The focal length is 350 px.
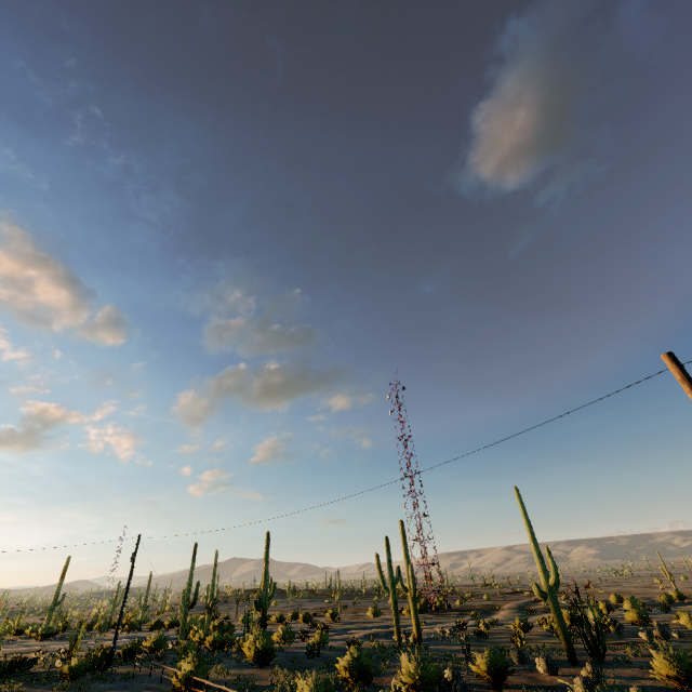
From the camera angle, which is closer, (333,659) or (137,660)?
(333,659)

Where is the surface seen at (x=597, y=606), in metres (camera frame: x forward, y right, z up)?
(49.12, 35.69, -36.92)

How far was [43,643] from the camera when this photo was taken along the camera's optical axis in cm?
4553

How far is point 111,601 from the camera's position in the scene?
65.9 meters

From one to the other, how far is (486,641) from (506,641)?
174 centimetres

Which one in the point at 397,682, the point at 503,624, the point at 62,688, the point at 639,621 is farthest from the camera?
the point at 503,624

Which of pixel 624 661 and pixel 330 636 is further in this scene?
pixel 330 636

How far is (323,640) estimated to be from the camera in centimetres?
2986

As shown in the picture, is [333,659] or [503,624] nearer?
[333,659]

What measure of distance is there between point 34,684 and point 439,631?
33.3 metres

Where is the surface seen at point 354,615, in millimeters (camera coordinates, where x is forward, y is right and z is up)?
(74812, 1753, -58330)

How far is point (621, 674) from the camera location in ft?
63.0

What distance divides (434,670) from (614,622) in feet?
98.8

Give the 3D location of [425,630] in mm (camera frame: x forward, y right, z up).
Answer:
(39375, 9044, -32423)

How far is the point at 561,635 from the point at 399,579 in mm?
13017

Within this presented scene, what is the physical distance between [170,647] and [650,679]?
4067 centimetres

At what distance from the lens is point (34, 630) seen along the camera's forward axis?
58719 millimetres

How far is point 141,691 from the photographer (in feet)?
66.1

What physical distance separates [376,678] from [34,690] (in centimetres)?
2156

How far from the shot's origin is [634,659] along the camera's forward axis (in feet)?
73.5

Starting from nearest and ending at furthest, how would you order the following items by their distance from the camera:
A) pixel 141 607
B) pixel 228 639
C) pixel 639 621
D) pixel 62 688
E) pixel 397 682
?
pixel 397 682 < pixel 62 688 < pixel 228 639 < pixel 639 621 < pixel 141 607

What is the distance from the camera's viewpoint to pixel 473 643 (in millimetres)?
30234

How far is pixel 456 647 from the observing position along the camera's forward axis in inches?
1134
